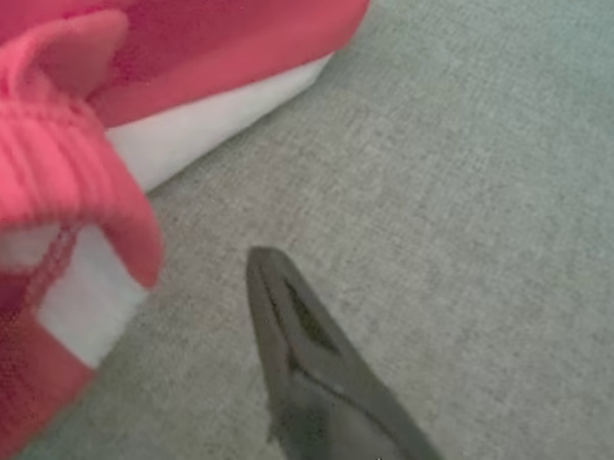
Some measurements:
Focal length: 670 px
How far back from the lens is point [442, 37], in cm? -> 20.1 centimeters.
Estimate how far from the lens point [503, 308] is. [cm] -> 14.3 centimeters.
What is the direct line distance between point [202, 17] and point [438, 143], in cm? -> 6.3 centimeters.
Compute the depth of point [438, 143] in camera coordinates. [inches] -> 6.7 inches.
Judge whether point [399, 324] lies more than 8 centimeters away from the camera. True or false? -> True.
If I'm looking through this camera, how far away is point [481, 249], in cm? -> 15.1 centimeters.
